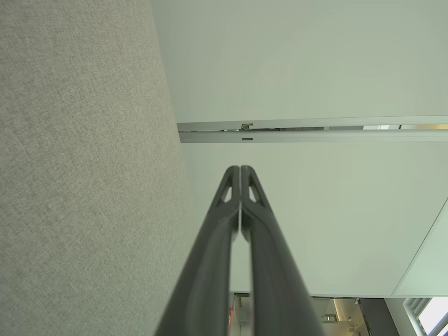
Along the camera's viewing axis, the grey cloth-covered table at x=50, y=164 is 170 millimetres out.
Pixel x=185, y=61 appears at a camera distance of 620 millimetres.
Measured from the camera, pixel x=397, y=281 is 966 millimetres away.
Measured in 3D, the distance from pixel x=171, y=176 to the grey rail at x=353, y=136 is 547 millimetres.
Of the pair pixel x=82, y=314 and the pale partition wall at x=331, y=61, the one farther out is the pale partition wall at x=331, y=61.
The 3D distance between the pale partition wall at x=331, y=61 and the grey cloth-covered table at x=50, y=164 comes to 626 millimetres.
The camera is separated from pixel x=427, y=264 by 891 millimetres.
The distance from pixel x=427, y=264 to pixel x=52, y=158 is 1275 millimetres.
